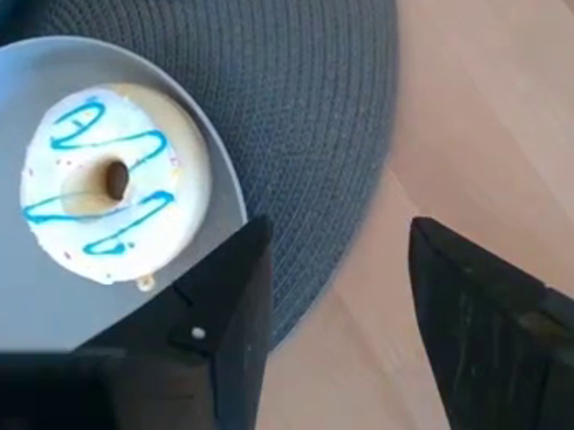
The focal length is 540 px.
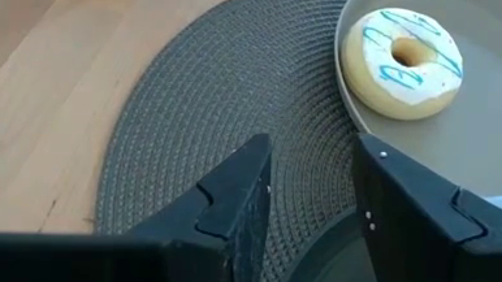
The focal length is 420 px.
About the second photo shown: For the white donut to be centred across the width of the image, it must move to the left.
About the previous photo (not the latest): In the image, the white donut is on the left.
